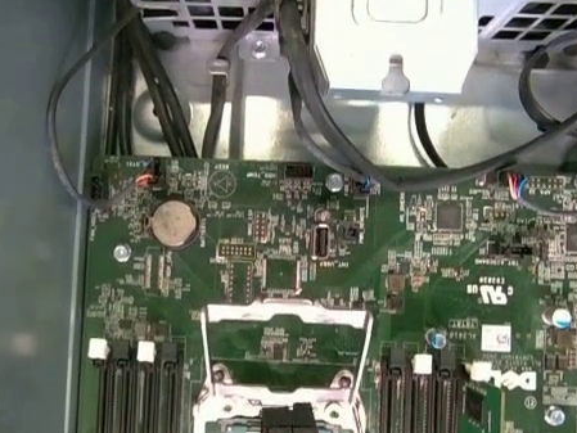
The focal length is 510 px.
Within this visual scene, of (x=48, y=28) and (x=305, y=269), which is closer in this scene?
(x=48, y=28)

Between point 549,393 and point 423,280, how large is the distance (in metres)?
0.074

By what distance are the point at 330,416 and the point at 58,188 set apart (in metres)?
0.147

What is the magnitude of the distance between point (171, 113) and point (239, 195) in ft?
0.175

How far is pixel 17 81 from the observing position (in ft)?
0.541

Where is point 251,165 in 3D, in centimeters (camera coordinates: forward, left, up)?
(23.1, 1.7, 2.3)

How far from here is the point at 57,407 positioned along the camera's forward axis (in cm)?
20.5

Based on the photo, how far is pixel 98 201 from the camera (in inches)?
8.35

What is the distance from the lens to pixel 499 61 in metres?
0.253

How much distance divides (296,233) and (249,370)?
0.211ft

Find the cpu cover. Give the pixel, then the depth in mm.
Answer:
(289, 314), 218 mm

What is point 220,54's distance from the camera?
0.802 feet

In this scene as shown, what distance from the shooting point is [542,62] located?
253 mm

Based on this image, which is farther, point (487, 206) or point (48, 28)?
point (487, 206)

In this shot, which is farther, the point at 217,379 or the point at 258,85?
the point at 258,85

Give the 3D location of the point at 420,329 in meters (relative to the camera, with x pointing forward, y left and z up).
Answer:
(0.229, -0.058, -0.050)

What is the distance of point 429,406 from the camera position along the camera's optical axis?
0.222 meters

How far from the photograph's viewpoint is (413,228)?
0.231 meters
